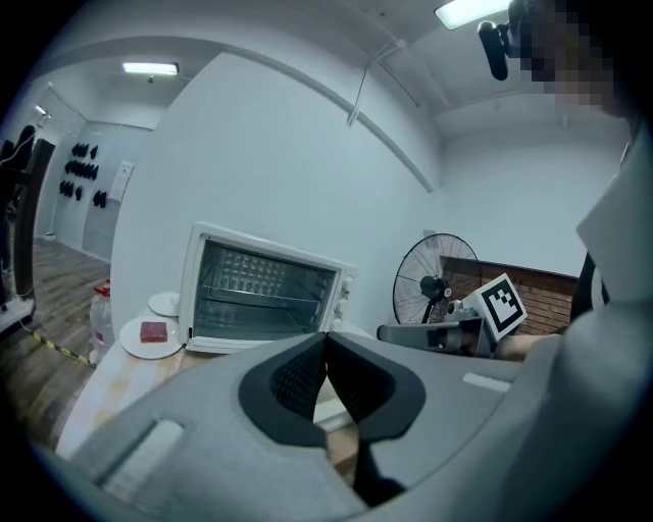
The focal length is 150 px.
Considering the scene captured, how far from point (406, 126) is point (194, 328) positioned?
2116mm

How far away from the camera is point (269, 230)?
772mm

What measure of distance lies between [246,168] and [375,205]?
921mm

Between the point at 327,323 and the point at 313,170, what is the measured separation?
83.4 cm

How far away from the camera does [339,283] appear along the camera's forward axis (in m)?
0.421

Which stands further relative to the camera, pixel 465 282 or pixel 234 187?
pixel 465 282

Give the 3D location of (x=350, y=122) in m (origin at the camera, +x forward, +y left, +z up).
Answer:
(0.914, -0.190, 1.020)

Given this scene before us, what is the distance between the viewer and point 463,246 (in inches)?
35.98

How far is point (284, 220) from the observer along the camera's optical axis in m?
0.802

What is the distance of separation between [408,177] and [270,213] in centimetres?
138.4

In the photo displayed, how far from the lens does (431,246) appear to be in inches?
38.31

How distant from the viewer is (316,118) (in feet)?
2.604

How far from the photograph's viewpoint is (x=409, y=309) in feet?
3.337

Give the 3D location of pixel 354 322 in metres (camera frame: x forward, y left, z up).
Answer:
(1.172, -0.237, -0.507)

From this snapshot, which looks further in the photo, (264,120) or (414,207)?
(414,207)

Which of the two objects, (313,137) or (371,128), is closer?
(313,137)

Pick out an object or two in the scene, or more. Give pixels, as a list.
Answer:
- wire rack [251,299]

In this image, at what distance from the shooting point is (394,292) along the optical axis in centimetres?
92.5
